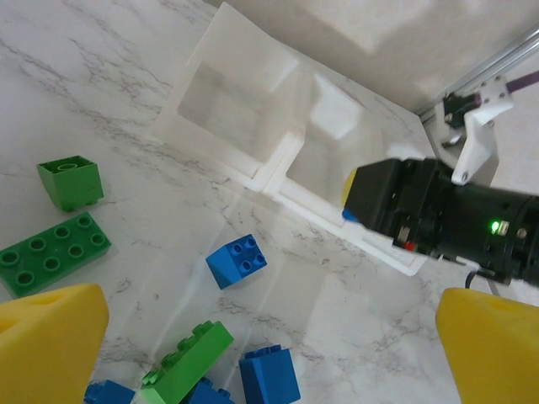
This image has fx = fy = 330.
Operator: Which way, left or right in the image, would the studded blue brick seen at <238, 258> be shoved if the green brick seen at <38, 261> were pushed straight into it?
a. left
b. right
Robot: b
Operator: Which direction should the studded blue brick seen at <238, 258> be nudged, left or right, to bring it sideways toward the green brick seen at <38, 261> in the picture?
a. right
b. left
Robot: b
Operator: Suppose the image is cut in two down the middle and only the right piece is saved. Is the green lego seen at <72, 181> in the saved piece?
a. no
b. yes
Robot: a
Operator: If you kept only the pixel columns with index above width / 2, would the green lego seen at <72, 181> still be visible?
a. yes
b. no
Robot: b
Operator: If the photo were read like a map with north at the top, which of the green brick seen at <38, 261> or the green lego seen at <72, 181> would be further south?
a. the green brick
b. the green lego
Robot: a
